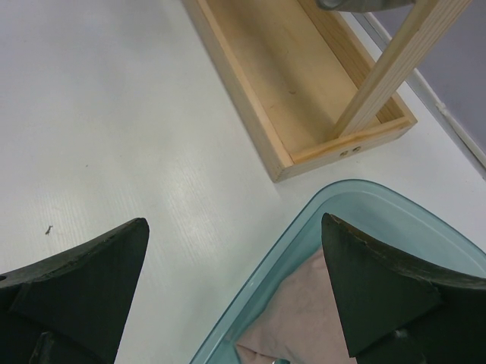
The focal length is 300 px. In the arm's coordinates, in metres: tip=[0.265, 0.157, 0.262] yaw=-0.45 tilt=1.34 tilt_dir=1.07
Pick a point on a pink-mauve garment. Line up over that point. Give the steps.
Pink-mauve garment: pixel (298, 330)
Where the gripper would land: (205, 288)
Gap right in the image ≈ 0.095 m
Gap up in the image ≈ -0.047 m
Image right, in the arm's axes = (cos(yaw), sin(yaw)) = (cos(-0.45), sin(-0.45)) = (0.900, -0.435)
Image up, in the arm's axes = (-sin(yaw), cos(yaw)) = (0.435, 0.900)
Move = gap right × image right + gap up × image up = 0.095 × (0.900, -0.435) + (-0.047) × (0.435, 0.900) = (0.065, -0.084) m
New position = tip + move = (0.265, 0.157) + (0.065, -0.084) = (0.330, 0.073) m
Distance to move = √(0.065² + (-0.084)²) = 0.106 m
Lined up already (within 0.02 m)? 0.106 ≥ 0.02, so no
